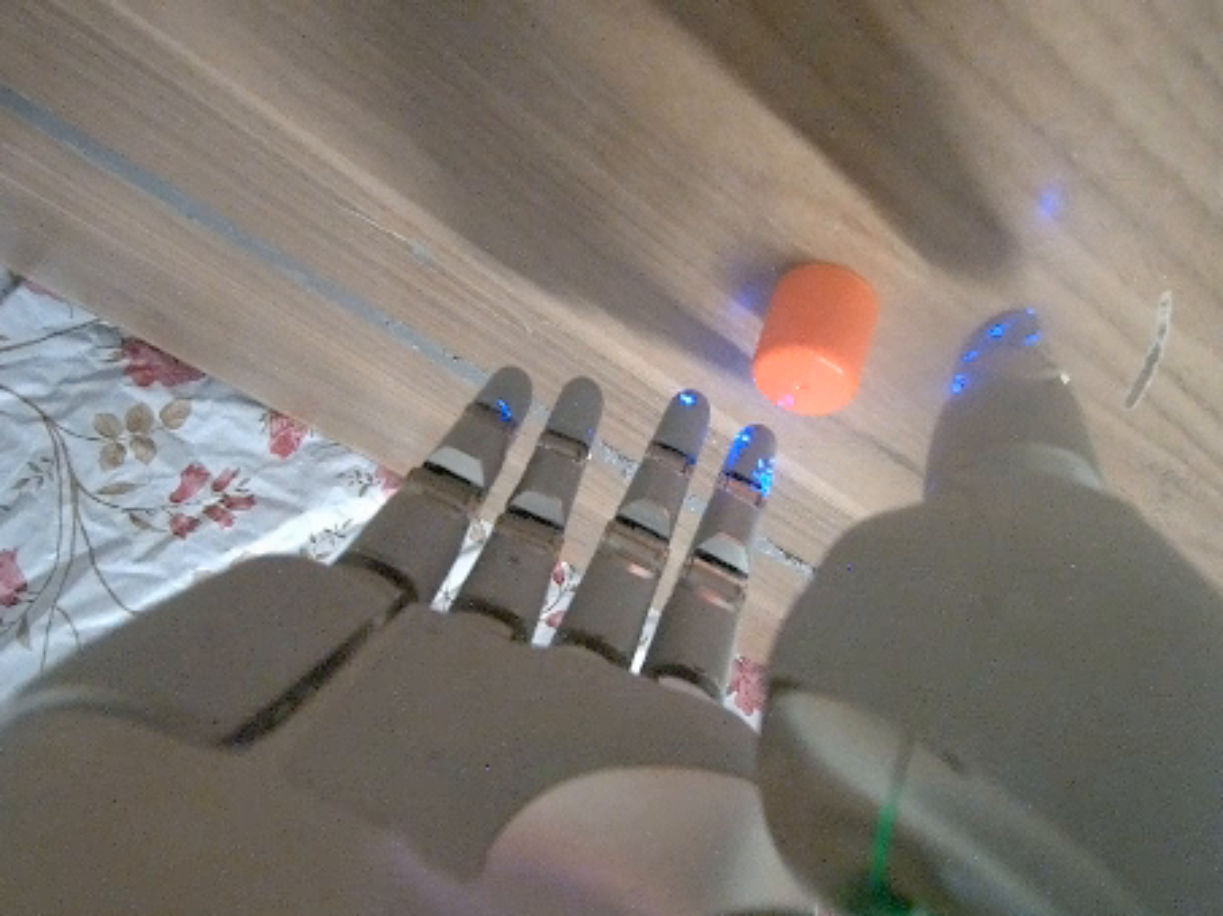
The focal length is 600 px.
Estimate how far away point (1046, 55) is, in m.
0.10
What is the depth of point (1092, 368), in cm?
14.6
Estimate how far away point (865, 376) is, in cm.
17.9
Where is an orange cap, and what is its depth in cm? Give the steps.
Pixel: (811, 336)
Edge pixels: (766, 325), (871, 353)
Apparent size = √((871 - 766)² + (353 - 325)²) = 109 px
True size ≈ 2.6 cm
Distance = focal length · true size / apparent size = 600 · 2.6 / 109 = 14.3 cm
